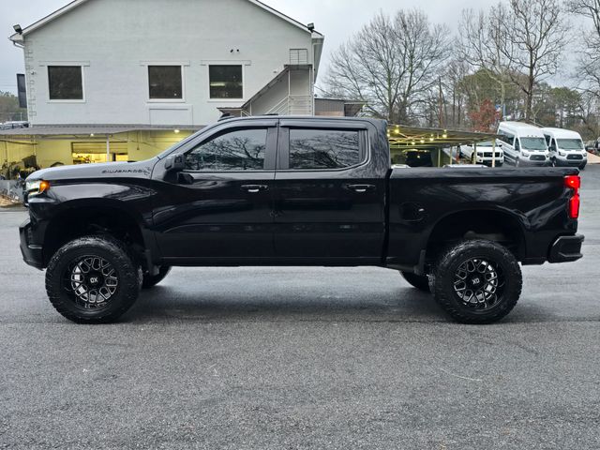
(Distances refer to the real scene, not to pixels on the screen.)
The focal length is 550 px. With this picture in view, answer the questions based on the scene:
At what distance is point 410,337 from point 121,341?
2561 millimetres

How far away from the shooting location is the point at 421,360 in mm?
4383

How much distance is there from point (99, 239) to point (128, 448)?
275 cm

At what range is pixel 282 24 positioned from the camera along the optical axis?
28.9 meters

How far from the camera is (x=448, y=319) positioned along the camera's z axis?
5.59 meters

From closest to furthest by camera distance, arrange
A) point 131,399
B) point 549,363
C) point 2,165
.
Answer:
point 131,399, point 549,363, point 2,165

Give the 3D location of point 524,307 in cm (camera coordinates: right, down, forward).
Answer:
(247, 91, 609)

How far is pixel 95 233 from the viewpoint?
5.64 m

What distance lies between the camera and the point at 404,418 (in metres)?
3.37

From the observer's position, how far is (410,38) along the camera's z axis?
52.9m

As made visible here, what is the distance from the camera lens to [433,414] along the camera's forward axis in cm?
342

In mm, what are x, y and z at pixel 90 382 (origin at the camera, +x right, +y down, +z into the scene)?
(-1481, 1116, 3914)

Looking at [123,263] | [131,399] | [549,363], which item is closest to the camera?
[131,399]

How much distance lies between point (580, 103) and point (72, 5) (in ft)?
193

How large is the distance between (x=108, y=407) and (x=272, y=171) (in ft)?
8.65

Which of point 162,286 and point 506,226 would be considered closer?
point 506,226

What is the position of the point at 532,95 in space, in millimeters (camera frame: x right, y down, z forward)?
(24248, -13569, 57875)

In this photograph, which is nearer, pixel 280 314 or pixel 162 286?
pixel 280 314

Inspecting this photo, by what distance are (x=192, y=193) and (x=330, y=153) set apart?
139 centimetres

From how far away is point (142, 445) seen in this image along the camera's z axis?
3.03m

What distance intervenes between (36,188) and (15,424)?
2666 mm

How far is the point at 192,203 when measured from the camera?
5.28m
